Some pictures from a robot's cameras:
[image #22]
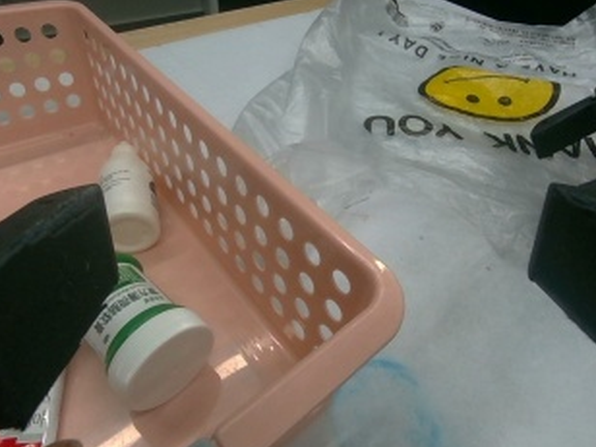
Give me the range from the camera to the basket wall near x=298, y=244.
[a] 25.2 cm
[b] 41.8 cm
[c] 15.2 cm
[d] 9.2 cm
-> [c]
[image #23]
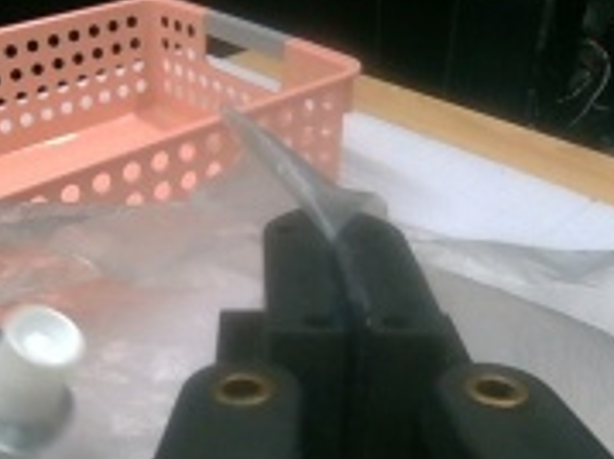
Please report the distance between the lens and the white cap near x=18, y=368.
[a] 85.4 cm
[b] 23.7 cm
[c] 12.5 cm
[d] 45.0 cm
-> [c]
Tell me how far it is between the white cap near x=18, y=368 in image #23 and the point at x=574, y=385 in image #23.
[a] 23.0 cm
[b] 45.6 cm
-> [a]
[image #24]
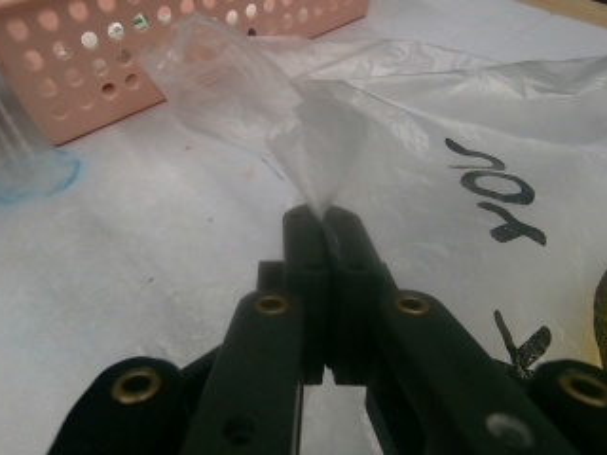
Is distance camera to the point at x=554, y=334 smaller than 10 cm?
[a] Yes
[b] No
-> [b]
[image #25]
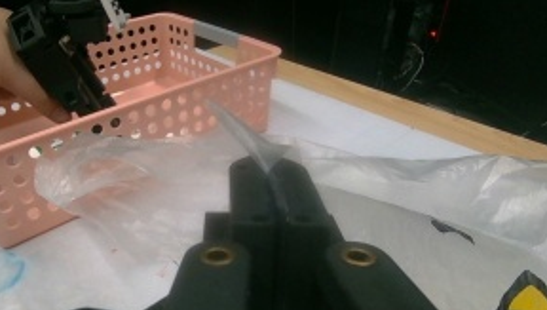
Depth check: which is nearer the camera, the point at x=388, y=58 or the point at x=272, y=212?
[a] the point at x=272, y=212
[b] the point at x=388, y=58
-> [a]
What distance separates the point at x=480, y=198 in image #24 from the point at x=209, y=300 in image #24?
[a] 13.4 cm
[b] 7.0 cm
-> [a]
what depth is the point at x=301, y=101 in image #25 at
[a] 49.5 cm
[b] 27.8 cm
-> [a]
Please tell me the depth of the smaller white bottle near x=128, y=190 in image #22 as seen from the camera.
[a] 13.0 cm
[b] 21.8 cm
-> [b]
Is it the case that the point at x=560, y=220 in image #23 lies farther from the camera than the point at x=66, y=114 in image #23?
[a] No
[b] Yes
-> [a]
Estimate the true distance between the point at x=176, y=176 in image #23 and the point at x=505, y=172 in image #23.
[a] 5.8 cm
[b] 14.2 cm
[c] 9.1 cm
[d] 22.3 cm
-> [d]
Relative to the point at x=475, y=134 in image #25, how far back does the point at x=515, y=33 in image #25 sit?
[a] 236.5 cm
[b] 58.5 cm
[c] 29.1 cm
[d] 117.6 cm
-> [d]
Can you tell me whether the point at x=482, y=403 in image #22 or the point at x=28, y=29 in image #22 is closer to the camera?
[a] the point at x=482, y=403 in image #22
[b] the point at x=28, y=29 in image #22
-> [a]
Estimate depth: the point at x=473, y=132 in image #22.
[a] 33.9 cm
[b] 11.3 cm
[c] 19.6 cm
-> [a]
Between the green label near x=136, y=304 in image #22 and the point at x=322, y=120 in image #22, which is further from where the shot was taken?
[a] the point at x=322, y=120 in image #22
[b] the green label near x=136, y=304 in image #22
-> [a]
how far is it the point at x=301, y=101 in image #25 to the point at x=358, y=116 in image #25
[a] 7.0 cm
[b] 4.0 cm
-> [a]
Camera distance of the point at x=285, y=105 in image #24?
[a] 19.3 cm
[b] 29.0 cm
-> [a]
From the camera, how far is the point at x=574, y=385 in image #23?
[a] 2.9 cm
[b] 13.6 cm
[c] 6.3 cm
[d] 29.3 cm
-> [d]
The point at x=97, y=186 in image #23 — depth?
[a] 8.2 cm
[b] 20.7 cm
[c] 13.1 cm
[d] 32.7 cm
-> [d]
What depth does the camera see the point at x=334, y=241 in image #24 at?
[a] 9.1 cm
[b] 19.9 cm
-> [a]
